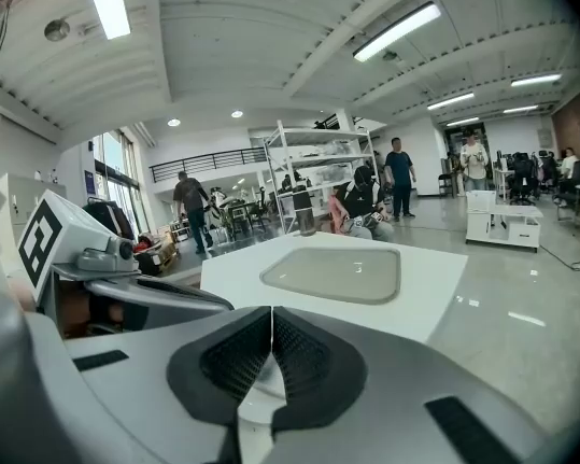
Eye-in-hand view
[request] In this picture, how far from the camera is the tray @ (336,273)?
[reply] Looks like 0.40 m.
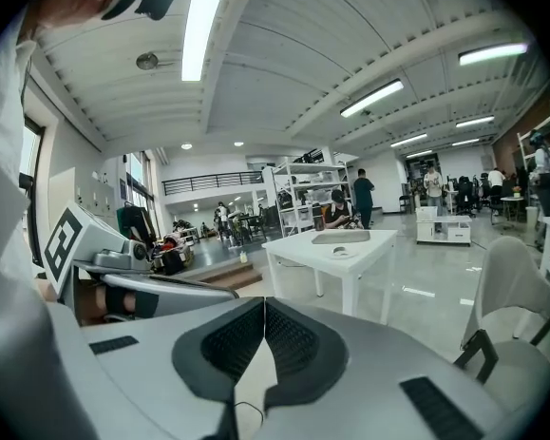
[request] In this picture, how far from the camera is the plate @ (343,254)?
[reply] Looks like 0.59 m.
